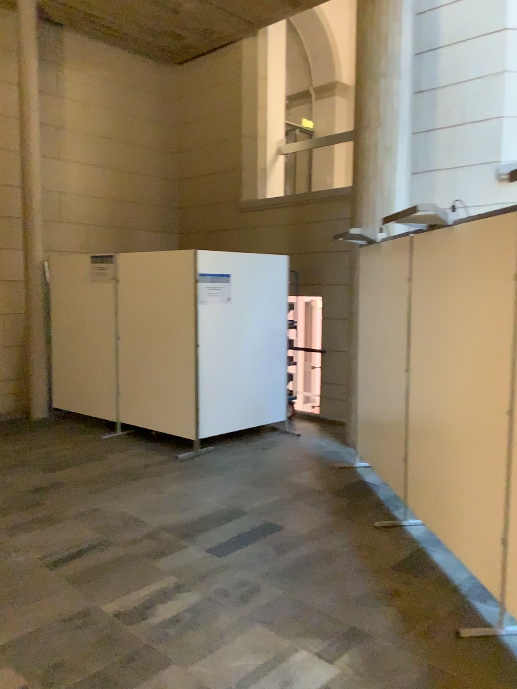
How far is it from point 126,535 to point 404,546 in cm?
173

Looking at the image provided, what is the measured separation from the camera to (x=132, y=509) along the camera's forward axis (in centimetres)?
402

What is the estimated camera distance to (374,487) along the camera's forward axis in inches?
175

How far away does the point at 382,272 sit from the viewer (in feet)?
14.0

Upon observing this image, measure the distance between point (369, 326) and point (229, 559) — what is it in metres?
2.15

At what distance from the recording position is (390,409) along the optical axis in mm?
4199

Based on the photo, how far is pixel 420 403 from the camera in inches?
143

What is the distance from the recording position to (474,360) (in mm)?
2914

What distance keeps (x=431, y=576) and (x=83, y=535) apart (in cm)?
210

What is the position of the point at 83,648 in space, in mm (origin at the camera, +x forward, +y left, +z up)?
(2498, 762, -1366)

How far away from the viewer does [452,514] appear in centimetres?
317

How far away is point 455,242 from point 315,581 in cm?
199

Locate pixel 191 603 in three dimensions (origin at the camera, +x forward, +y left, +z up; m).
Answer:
(2.86, 0.33, -1.33)

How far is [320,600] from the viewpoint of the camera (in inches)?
113

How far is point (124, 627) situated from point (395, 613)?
130cm

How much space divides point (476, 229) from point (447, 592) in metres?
1.88

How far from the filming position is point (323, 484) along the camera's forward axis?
4543 millimetres

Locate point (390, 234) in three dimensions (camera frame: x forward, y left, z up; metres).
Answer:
(3.98, -0.93, 0.72)
